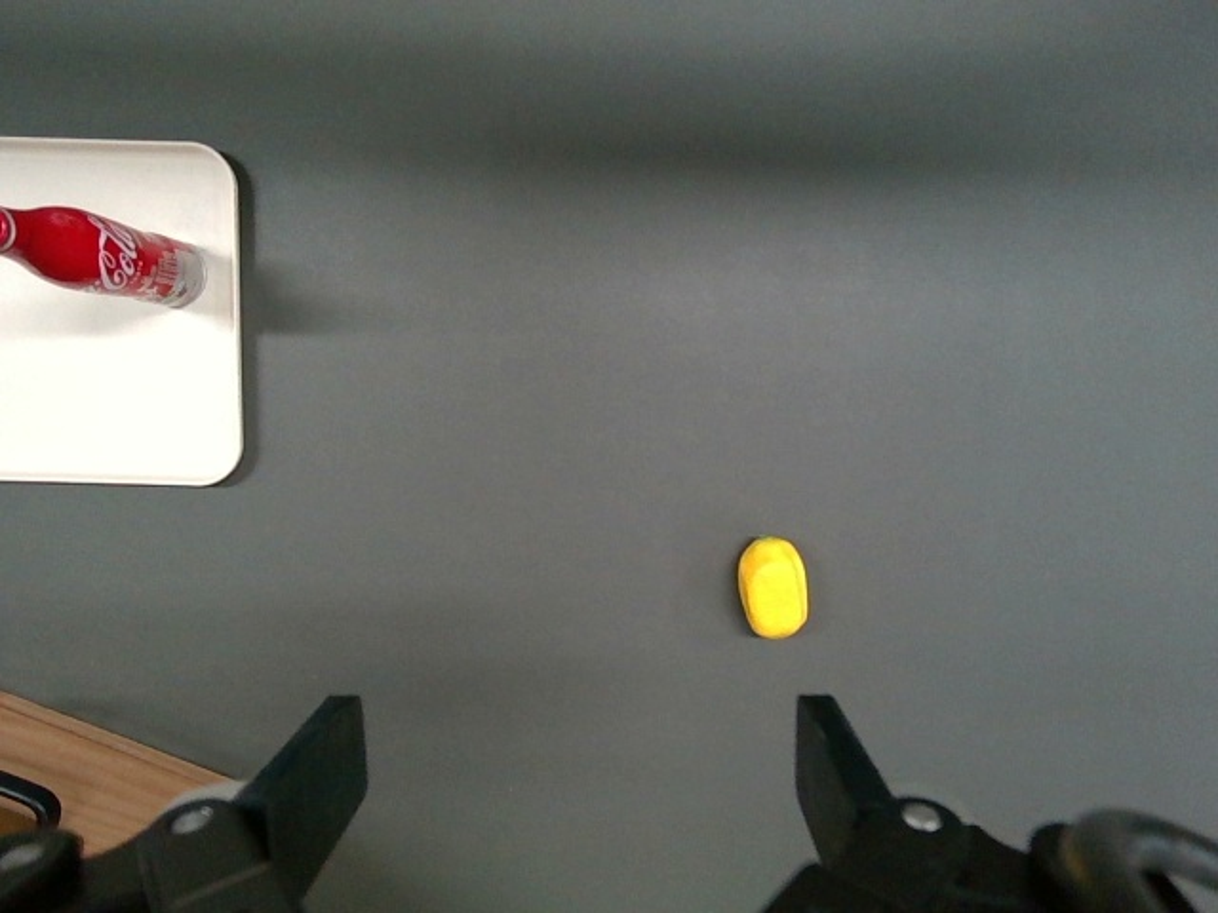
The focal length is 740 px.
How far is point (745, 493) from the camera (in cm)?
58.9
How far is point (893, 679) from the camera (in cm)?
60.3
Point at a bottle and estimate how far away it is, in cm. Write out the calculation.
Pixel: (78, 248)
Opposite edges: (91, 291), (109, 219)
Apparent span = √((109 − 91)² + (291 − 219)²) = 74 px
True span ≈ 4.9 cm
Depth = focal length × true span / apparent span = 740 × 4.9 / 74 = 49.0 cm
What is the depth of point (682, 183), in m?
0.57
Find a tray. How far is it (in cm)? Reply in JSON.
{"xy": [120, 388], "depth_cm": 58.3}
